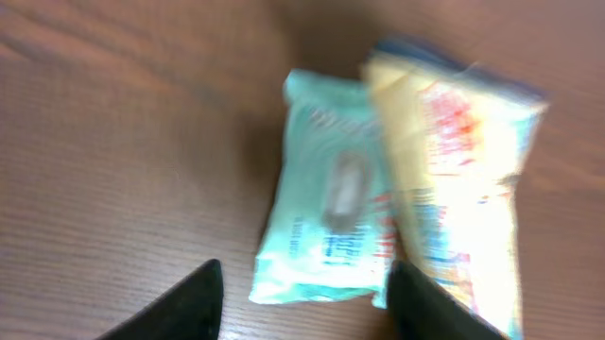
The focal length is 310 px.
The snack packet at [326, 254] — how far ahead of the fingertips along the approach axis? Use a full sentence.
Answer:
The remaining forward travel before the fingers are even with the snack packet at [326, 254] is 52 mm.
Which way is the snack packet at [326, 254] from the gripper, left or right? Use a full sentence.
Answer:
Horizontally, the snack packet at [326, 254] is offset from the gripper to the right.
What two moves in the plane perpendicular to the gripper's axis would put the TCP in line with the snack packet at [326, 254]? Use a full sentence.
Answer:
In the end effector's frame, pointing the fingers straight at the snack packet at [326, 254] calls for a shift of 12 mm right and 36 mm down.
